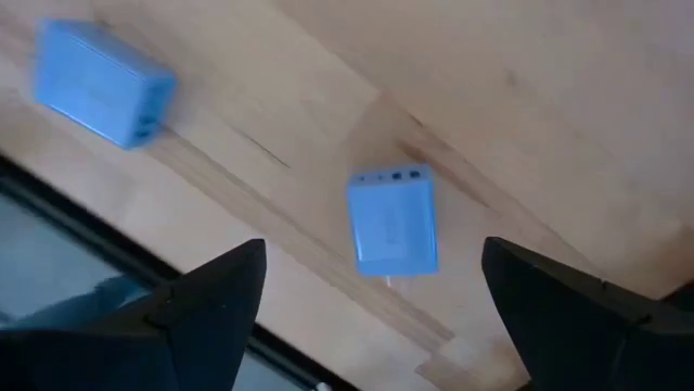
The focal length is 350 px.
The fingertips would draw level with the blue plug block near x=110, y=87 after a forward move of 9 cm.
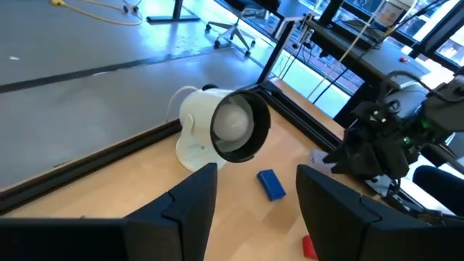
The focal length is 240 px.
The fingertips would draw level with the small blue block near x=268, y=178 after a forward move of 32 cm.
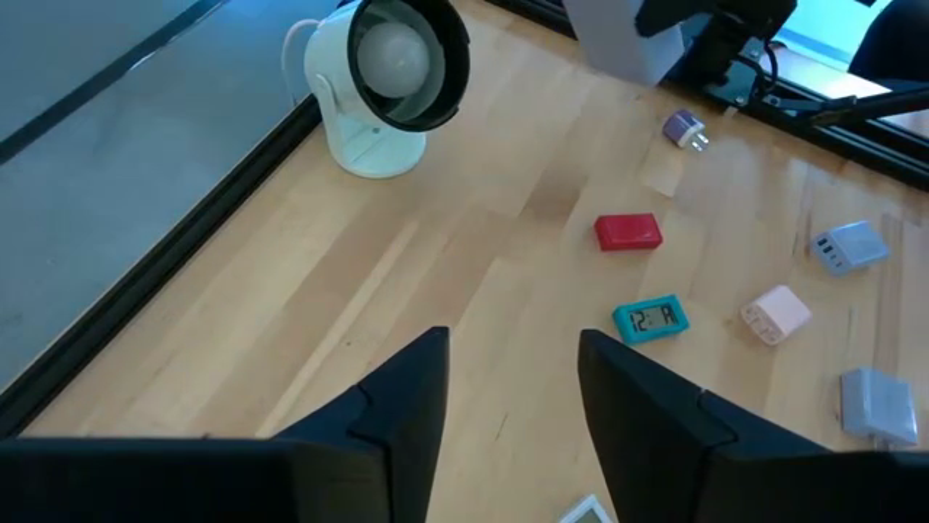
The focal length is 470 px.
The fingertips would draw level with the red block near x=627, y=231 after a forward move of 37 cm.
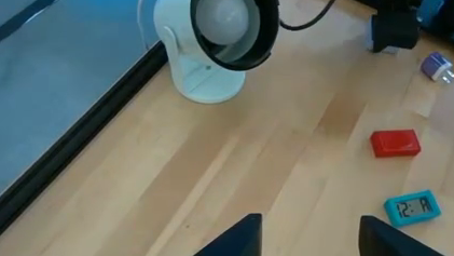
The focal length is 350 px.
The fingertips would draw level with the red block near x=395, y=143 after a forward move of 37 cm.
